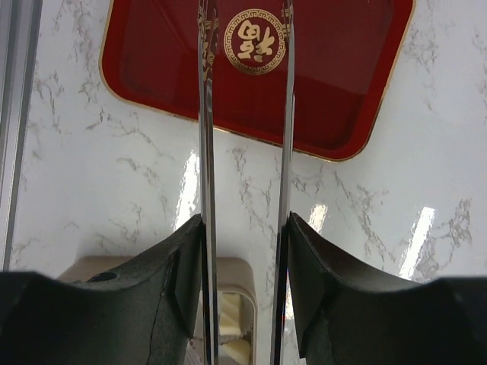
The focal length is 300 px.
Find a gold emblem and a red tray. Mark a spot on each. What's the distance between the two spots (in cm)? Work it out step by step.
Gold emblem: pixel (254, 46), depth ≈ 26.2 cm
Red tray: pixel (348, 39), depth ≈ 26.4 cm
Offset across the image ≈ 8.5 cm
Depth offset = 26.4 - 26.2 = 0.2 cm
Total distance = √(offset across the image² + depth offset²) = √(8.5² + 0.2²) = 8.5 cm
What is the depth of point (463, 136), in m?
0.288
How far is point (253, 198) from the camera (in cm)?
29.1
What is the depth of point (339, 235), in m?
0.302
